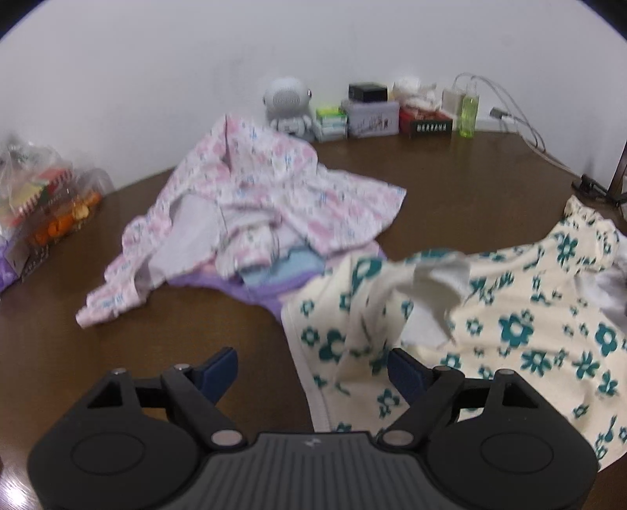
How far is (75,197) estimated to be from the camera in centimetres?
41.0

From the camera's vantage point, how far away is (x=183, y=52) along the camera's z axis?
0.366 metres

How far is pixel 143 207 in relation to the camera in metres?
0.423

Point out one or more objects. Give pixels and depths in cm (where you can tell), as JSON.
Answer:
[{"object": "grey tin", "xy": [370, 115], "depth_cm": 47.0}, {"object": "green bottle", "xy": [468, 113], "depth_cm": 46.1}, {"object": "black box", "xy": [367, 92], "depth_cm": 44.6}, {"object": "brown wooden table", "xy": [157, 345], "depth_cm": 23.7}, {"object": "clear plastic bag", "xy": [46, 200]}, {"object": "pink floral garment", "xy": [251, 188], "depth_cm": 32.9}]

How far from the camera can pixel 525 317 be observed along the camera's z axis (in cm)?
19.9

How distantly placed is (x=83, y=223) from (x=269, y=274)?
465 millimetres

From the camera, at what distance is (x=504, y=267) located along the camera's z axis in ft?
0.766

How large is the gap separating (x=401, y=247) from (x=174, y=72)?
0.504 m

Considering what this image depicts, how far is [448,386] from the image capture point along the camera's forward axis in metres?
0.082

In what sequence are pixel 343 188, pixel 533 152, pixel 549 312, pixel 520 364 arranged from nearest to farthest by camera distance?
pixel 520 364 < pixel 549 312 < pixel 343 188 < pixel 533 152

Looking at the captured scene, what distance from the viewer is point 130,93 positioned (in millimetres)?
390

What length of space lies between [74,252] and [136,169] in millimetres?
240

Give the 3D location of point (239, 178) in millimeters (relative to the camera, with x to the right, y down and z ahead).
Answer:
(-90, -127, 336)

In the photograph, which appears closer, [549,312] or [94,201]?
[549,312]

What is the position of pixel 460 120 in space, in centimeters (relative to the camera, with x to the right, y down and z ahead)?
(30.8, -33.6, 48.2)

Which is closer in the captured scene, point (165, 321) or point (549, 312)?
point (549, 312)

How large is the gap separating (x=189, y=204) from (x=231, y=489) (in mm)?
317

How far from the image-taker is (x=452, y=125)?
0.508m
